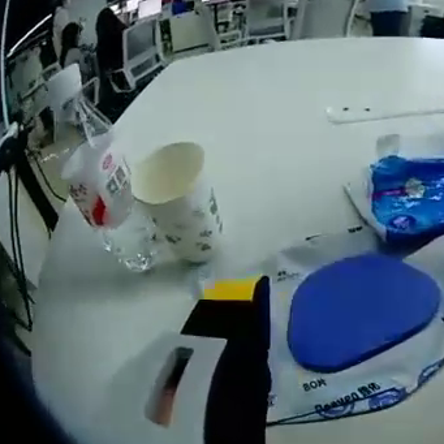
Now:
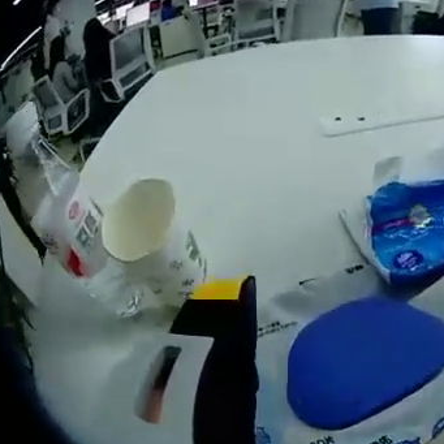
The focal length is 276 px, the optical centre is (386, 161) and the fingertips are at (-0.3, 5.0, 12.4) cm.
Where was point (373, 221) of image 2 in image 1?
[373, 187]
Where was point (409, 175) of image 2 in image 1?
[407, 151]
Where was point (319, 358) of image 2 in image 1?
[320, 306]
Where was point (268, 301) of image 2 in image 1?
[278, 252]
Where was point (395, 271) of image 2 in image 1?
[391, 229]
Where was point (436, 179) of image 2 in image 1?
[432, 157]
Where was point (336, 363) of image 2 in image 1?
[334, 309]
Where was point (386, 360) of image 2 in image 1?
[378, 308]
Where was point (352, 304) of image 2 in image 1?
[351, 258]
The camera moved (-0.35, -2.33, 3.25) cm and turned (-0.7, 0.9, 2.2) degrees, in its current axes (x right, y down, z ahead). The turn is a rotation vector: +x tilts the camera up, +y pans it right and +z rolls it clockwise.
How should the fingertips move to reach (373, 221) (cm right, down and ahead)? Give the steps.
In image 1: (373, 187)
Lens distortion: small
With the camera's turn undone = (373, 187) rotated by (0.7, -0.9, -2.2) degrees = (370, 184)
Disparity in y = 184 - 221 = -37 px
Pixels from centre = 184 - 161 = 23 px
Depth = (focal length * move down - pixels from centre * move ahead) / disparity = (276 * (-2.33) - 23 * 3.25) / (-37) = (-643.08 - 74.75) / (-37) = -717.83 / (-37) = 19.4 cm
Right of the camera = (x - centre x) * depth / focal length = (373 - 386) * 19.4 / 276 = -0.9 cm
Down from the camera = (y - centre y) * depth / focal length = (221 - 161) * 19.4 / 276 = 4.2 cm
From the fingertips = (right, down, depth) - fingertips = (-0.9, 4.2, 19.4) - (-0.3, 5.0, 12.4) = (-0.6, -0.8, 7.0) cm
Is that point where the fingertips would close? no
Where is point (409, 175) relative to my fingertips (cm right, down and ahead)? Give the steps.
In image 1: (407, 151)
Lens distortion: small
With the camera's turn undone = (407, 151) rotated by (0.7, -0.9, -2.2) degrees = (402, 147)
Disparity in y = 147 - 175 = -28 px
Pixels from centre = 147 - 161 = -14 px
Depth = (focal length * move down - pixels from centre * move ahead) / disparity = (276 * (-2.33) - (-14) * 3.25) / (-28) = (-643.08 - (-45.5)) / (-28) = -597.58 / (-28) = 21.3 cm
Right of the camera = (x - centre x) * depth / focal length = (409 - 386) * 21.3 / 276 = 1.8 cm
Down from the camera = (y - centre y) * depth / focal length = (175 - 161) * 21.3 / 276 = 1.1 cm
From the fingertips = (right, down, depth) - fingertips = (1.8, 1.1, 21.3) - (-0.3, 5.0, 12.4) = (2.1, -3.9, 8.9) cm
Is that point where the fingertips would close? no
